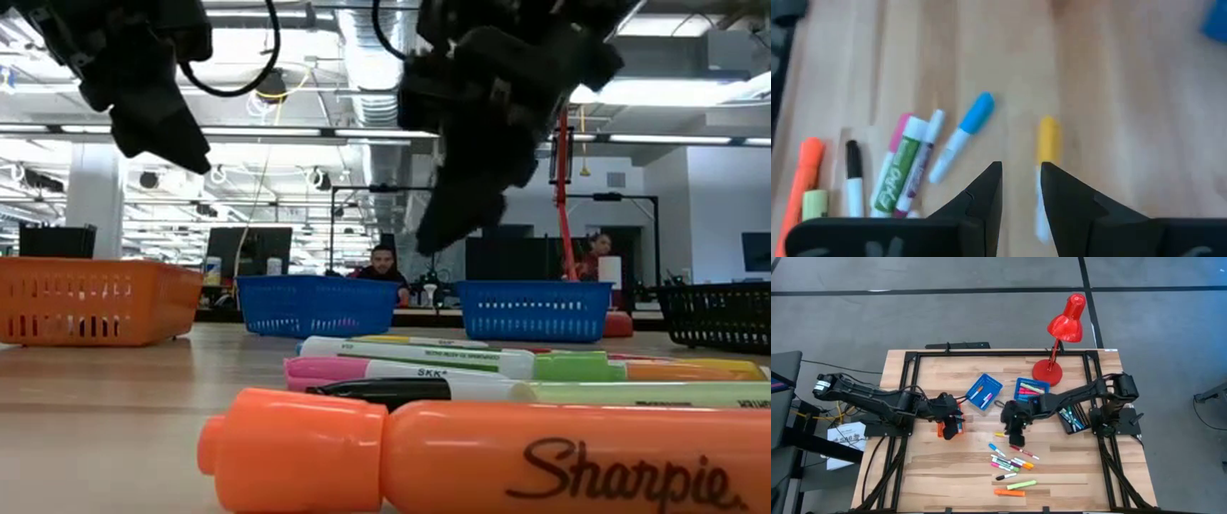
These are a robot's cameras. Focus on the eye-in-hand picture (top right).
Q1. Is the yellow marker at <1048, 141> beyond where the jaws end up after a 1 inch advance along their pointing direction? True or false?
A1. True

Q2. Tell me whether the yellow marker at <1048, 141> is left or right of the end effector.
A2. right

